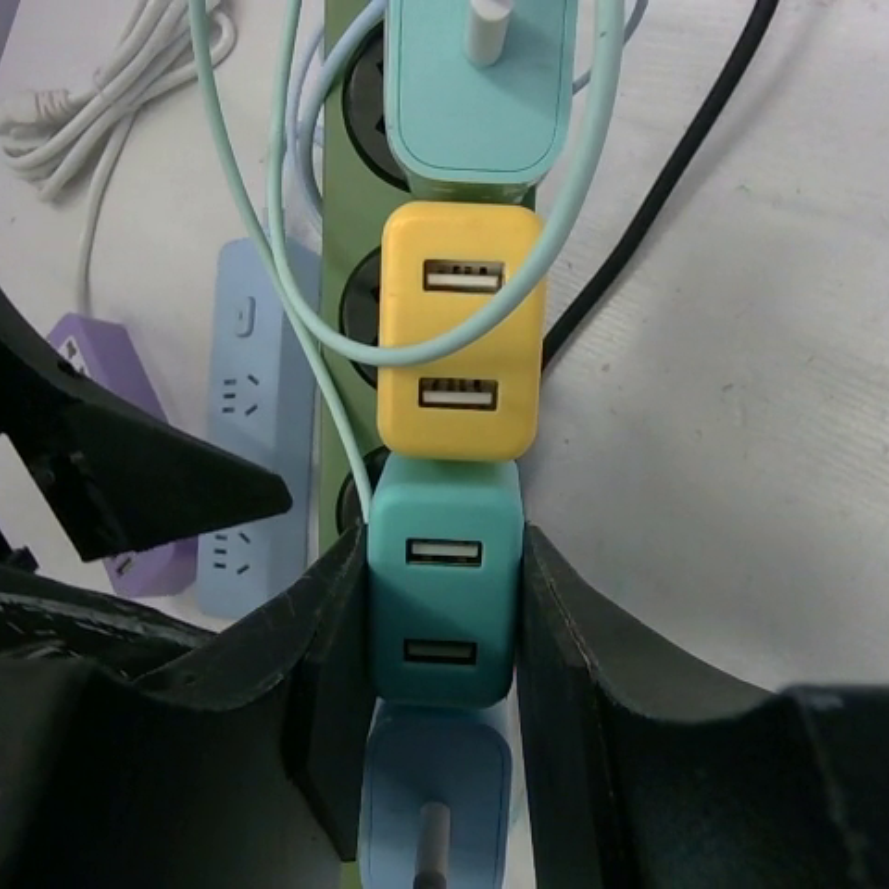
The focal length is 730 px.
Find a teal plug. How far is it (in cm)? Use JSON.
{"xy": [445, 519], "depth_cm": 12.2}
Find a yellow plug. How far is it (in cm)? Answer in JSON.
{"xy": [465, 406], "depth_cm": 11.6}
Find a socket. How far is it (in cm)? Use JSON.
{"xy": [260, 378], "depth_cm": 31.8}
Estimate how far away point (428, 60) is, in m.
0.106
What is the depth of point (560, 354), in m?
0.283
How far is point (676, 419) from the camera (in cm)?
25.9
